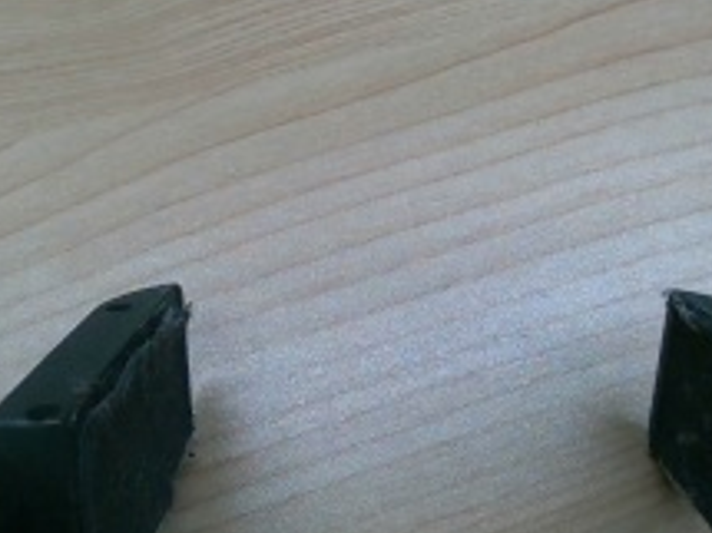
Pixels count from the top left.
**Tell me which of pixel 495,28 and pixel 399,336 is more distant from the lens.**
pixel 495,28

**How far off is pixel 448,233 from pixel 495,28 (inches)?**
2.1 inches

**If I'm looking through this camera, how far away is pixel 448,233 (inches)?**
5.0 inches

